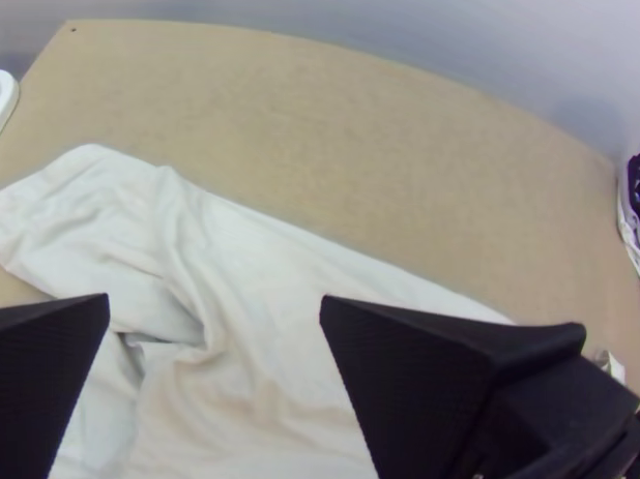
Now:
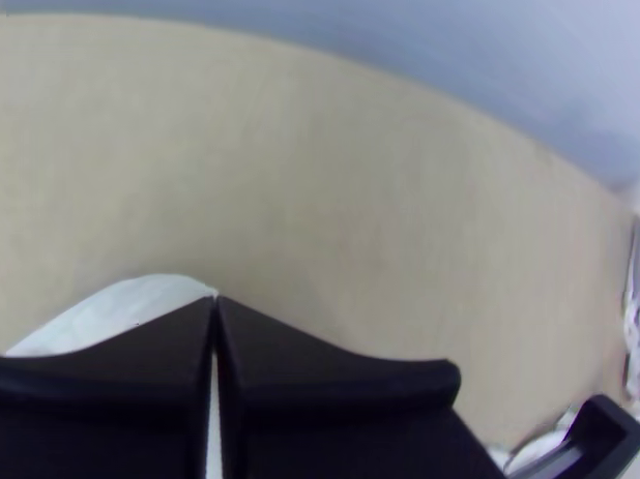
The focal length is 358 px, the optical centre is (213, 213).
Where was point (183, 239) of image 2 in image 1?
[224, 112]
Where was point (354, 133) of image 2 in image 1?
[327, 74]
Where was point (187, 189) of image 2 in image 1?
[226, 92]
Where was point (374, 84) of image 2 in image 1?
[340, 54]
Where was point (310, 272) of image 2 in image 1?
[304, 132]
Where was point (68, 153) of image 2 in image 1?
[154, 77]
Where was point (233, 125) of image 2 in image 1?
[252, 68]
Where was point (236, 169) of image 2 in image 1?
[254, 85]
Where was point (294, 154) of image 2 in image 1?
[289, 81]
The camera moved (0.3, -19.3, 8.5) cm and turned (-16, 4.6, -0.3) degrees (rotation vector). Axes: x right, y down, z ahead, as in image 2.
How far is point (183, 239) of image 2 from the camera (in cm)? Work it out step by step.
Same point in image 1: (224, 112)
Lens distortion: small
Without the rotation = (224, 112) rotated by (16, -4.6, 0.3) degrees = (195, -9)
Shift in y = -9 - 239 = -248 px
Pixels from centre = -9 - 213 = -222 px
Depth = (focal length * move down - pixels from centre * move ahead) / shift = (358 * (-19.3) - (-222) * 8.5) / (-248) = (-6909.4 - (-1887)) / (-248) = -5022.4 / (-248) = 20.3 cm
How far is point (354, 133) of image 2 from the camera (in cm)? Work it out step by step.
Same point in image 1: (327, 74)
Lens distortion: too large to triangulate
Depth by eye ~ 22.8 cm
